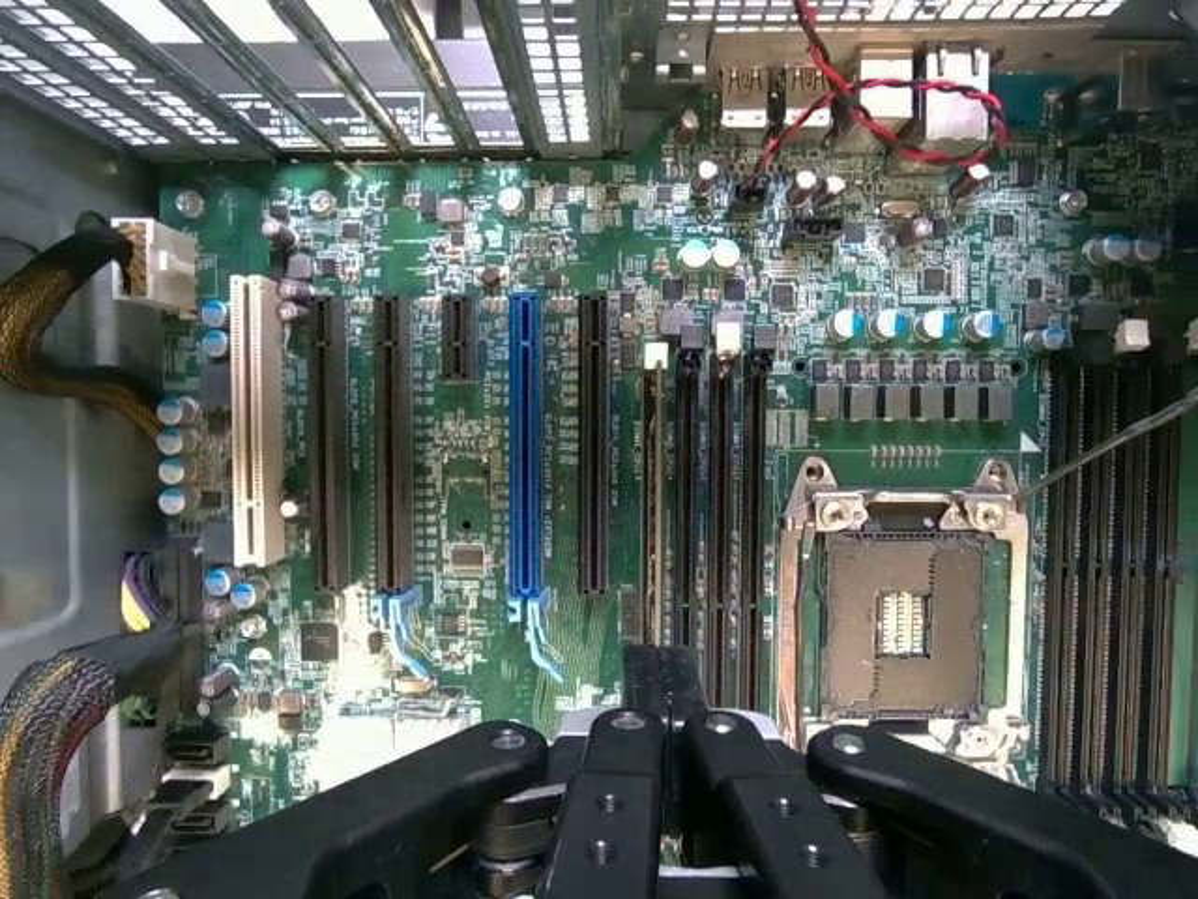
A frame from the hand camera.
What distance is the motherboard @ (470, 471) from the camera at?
22.7 cm from the camera.
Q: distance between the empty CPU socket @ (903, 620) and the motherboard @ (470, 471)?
I'd say 14.1 cm.
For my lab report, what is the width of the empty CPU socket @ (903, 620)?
I'd put it at 4.7 cm.
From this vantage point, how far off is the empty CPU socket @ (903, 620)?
I'd estimate 22.6 cm.
